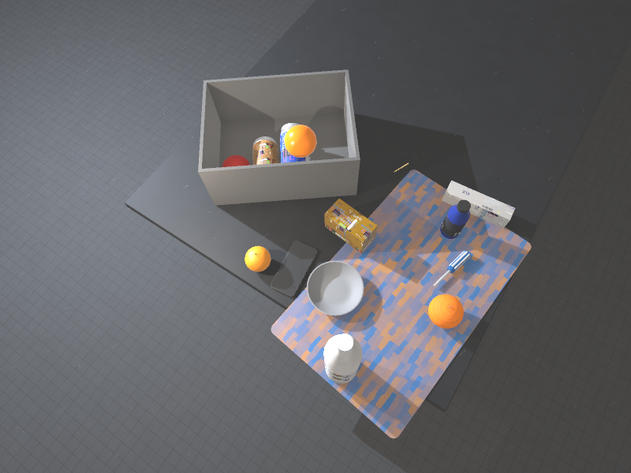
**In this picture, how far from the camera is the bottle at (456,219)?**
about 104.4 cm

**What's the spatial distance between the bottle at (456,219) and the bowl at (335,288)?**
about 34.3 cm

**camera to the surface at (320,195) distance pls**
about 119.3 cm

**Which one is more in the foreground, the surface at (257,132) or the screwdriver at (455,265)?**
the screwdriver at (455,265)

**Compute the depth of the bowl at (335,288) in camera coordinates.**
about 108.3 cm

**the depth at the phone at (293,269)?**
about 110.6 cm

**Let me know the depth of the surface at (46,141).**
about 226.6 cm

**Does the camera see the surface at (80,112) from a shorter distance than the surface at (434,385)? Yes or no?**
no

